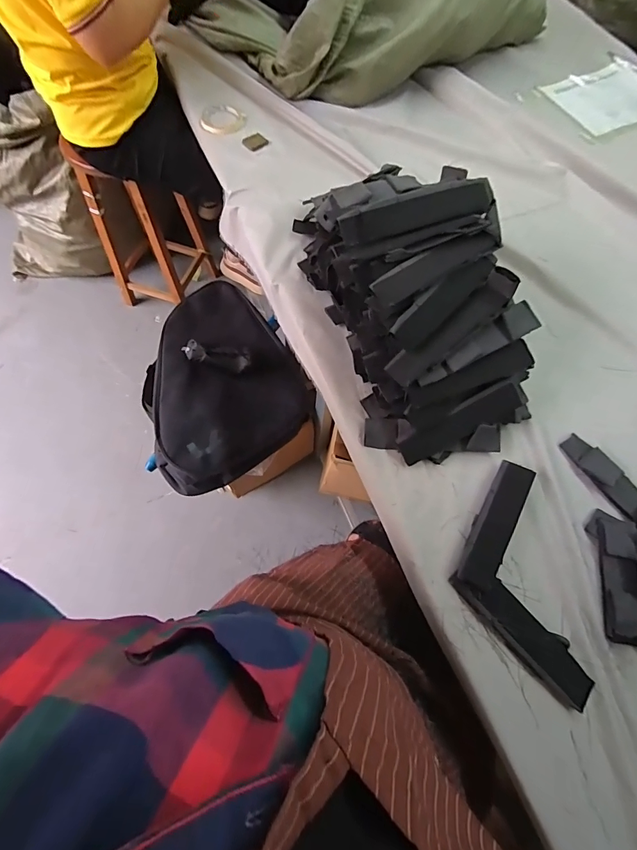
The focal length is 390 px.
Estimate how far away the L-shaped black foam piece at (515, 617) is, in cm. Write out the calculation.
Endpoints: (505, 460), (577, 711)
True size ≈ 34.4 cm
Apparent size = √((577 − 505)² + (711 − 460)²) = 261 px
Depth = focal length × true size / apparent size = 390 × 34.4 / 261 = 51.4 cm
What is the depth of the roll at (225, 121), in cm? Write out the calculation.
Endpoints: (199, 120), (246, 120)
True size ≈ 10.5 cm
Apparent size = 246 − 199 = 47 px
Depth = focal length × true size / apparent size = 390 × 10.5 / 47 = 87.1 cm
